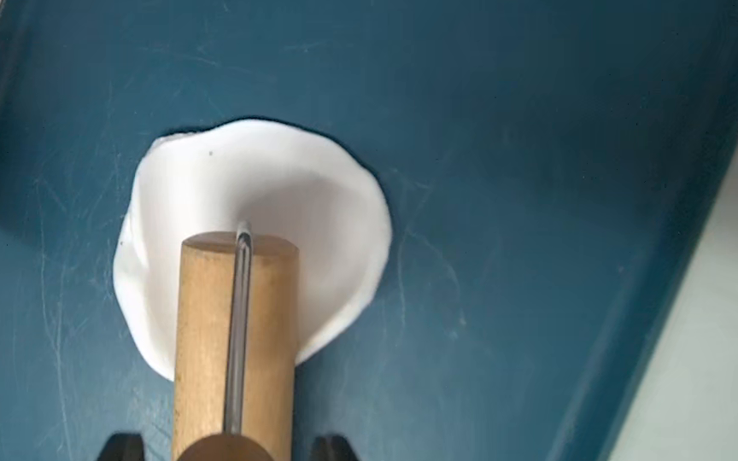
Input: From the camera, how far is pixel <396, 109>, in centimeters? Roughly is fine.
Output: It's roughly 21 centimeters from the lens.
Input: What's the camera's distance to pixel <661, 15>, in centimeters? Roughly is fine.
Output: The camera is 20 centimeters from pixel <661, 15>.
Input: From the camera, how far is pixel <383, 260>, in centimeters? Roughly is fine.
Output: I'd say 21 centimeters.
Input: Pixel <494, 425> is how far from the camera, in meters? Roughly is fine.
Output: The camera is 0.21 meters from pixel <494, 425>.
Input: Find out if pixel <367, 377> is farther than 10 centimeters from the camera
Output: Yes.
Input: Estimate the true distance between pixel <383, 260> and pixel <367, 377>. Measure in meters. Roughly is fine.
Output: Somewhere around 0.04 meters.
